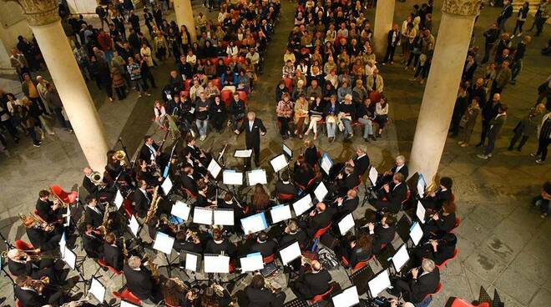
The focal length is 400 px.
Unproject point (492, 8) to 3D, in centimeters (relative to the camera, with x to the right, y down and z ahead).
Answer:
(1094, -732, 2002)

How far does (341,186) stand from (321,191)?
0.90m

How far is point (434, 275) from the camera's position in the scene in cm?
610

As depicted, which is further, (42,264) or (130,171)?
(130,171)

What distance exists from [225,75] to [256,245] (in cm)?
728

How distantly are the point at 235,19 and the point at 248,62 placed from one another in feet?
12.4

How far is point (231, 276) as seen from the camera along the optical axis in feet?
25.0

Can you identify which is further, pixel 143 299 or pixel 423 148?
pixel 423 148

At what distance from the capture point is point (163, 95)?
12.2 meters

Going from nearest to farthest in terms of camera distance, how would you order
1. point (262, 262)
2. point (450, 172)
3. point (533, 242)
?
point (262, 262)
point (533, 242)
point (450, 172)

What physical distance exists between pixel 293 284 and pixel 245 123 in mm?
4273

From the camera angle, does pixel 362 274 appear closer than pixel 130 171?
Yes

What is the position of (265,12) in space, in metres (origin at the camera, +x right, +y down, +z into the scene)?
(-0.47, -6.37, 17.94)

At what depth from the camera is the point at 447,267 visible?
7539 mm

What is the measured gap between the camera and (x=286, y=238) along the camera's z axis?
698 cm

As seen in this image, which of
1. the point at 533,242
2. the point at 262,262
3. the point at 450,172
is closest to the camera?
the point at 262,262

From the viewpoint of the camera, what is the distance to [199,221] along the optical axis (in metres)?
7.17

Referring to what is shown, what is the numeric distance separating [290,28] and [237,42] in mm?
5509

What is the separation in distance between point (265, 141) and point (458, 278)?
19.7 feet

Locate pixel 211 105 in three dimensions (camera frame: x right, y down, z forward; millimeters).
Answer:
(-1780, -1338, 11047)

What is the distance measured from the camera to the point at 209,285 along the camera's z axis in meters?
7.30

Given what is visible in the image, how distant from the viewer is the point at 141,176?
29.2ft

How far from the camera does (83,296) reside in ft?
24.4
